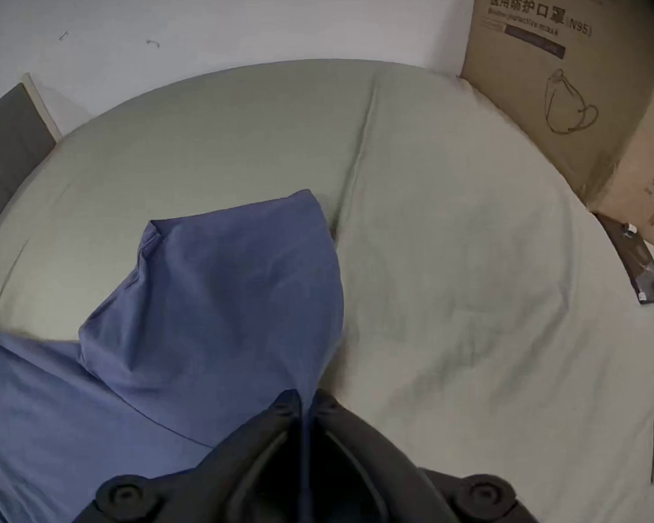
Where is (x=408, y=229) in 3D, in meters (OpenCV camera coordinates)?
(0.066, -0.026, 0.200)

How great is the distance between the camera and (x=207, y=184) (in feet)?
0.77

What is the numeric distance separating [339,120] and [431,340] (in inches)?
11.47

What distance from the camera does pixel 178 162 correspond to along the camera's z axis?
268 millimetres

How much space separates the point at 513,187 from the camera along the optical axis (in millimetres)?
248

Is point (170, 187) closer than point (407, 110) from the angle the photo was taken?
Yes

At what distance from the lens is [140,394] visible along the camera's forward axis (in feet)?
0.38

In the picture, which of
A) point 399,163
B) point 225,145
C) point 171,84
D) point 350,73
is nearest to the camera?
point 399,163

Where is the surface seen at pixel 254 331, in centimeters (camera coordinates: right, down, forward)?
(-4.4, 4.3, 14.8)

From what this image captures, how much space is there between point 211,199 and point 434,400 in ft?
0.80

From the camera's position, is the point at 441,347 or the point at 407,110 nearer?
the point at 441,347

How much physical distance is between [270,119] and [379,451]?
1.225ft

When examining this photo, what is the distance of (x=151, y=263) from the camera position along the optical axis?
0.17 meters

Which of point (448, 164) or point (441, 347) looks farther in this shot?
point (448, 164)

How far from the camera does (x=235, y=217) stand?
0.19 m

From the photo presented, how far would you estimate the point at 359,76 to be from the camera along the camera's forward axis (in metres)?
0.45

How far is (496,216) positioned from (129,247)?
1.165 ft

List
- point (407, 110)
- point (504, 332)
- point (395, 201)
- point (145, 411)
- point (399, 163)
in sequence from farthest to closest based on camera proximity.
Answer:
1. point (407, 110)
2. point (399, 163)
3. point (395, 201)
4. point (504, 332)
5. point (145, 411)

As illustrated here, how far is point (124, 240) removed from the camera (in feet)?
0.65

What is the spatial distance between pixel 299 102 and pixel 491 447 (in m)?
0.46

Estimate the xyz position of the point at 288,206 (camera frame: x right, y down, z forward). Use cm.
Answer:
(-3.0, -4.4, 19.9)

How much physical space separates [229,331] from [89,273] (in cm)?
17.9

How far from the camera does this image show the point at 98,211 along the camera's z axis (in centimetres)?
22.8
